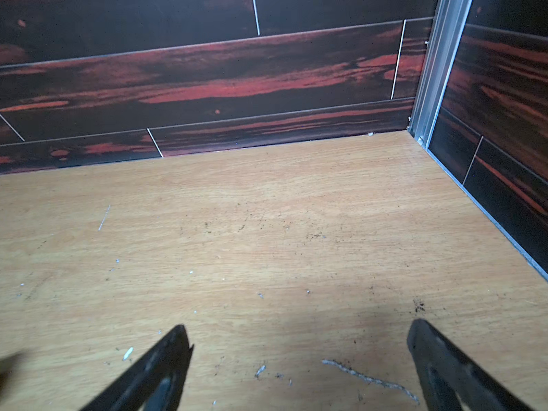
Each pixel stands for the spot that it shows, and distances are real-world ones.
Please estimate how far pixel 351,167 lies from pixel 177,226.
Close to 25.9 cm.
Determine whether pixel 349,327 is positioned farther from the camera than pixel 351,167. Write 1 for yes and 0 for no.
0
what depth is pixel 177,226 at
Approximately 30.6 cm.
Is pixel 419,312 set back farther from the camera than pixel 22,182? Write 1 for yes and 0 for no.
0
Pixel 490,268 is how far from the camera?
About 20.0 cm from the camera.
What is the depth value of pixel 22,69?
Looks like 40.2 cm.
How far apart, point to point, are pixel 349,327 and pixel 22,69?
Estimated: 58.5 cm.
